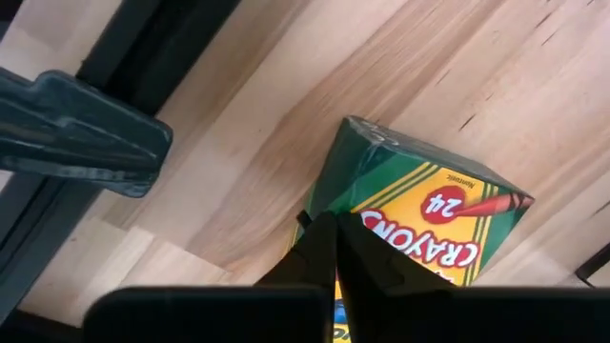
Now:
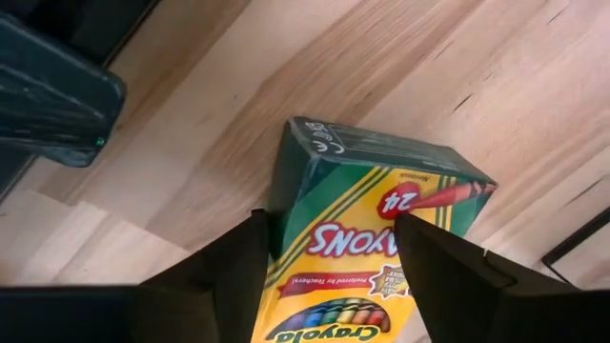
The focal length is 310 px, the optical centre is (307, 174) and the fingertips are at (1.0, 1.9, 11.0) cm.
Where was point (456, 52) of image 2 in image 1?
[454, 79]
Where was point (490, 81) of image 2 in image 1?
[491, 101]
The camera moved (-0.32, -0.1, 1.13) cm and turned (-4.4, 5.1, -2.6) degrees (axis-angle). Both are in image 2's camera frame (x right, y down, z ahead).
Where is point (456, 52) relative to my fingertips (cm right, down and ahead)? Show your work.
Same point in image 1: (454, 79)
Lens distortion: small
Without the rotation = (454, 79) rotated by (4.4, -5.1, 2.6) degrees = (429, 63)
Shift in x = 429 - 456 = -27 px
Pixels from centre = 429 - 307 = 122 px
Depth = (focal length * move right - pixels from centre * move ahead) / shift = (310 * (-0.32) - 122 * 1.13) / (-27) = (-99.2 - 137.86) / (-27) = -237.06 / (-27) = 8.8 cm
Right of the camera = (x - centre x) * depth / focal length = (456 - 307) * 8.8 / 310 = 4.2 cm
Down from the camera = (y - centre y) * depth / focal length = (52 - 174) * 8.8 / 310 = -3.5 cm
From the fingertips = (right, down, depth) - fingertips = (4.2, -3.5, 8.8) - (1.0, 1.9, 11.0) = (3.2, -5.4, -2.2) cm
Would closing now pinch that exact spot? no
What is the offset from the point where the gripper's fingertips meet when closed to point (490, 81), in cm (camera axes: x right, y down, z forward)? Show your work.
Same point in image 1: (491, 101)
Lens distortion: small
Without the rotation = (491, 101) rotated by (4.4, -5.1, 2.6) degrees = (462, 87)
Shift in x = 462 - 490 = -28 px
Pixels from centre = 462 - 307 = 155 px
Depth = (focal length * move right - pixels from centre * move ahead) / shift = (310 * (-0.32) - 155 * 1.13) / (-28) = (-99.2 - 175.15) / (-28) = -274.35 / (-28) = 9.8 cm
Right of the camera = (x - centre x) * depth / focal length = (490 - 307) * 9.8 / 310 = 5.8 cm
Down from the camera = (y - centre y) * depth / focal length = (81 - 174) * 9.8 / 310 = -2.9 cm
From the fingertips = (right, down, depth) - fingertips = (5.8, -2.9, 9.8) - (1.0, 1.9, 11.0) = (4.8, -4.8, -1.2) cm
Would closing now pinch that exact spot? no
